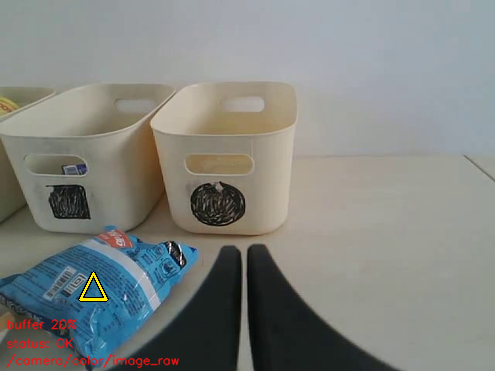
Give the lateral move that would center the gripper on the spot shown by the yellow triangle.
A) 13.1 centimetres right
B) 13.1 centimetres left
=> B
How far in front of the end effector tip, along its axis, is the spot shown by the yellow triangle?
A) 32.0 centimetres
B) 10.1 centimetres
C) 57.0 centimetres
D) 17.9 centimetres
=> D
